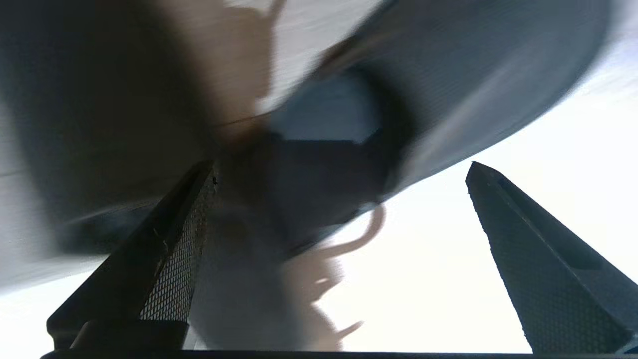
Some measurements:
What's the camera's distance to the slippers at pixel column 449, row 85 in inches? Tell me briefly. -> About 7.0 inches.
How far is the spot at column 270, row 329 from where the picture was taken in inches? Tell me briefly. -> I'd estimate 8.8 inches.
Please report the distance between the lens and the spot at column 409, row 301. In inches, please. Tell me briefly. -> It's 8.9 inches away.
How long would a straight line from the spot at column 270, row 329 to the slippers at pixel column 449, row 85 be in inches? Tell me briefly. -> About 7.6 inches apart.
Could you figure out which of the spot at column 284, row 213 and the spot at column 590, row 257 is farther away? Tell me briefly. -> The spot at column 284, row 213 is the farther one.
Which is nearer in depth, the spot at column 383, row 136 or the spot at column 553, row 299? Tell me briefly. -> The spot at column 553, row 299 is nearer the lens.
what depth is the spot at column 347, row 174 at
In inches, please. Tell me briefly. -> Around 7.6 inches.
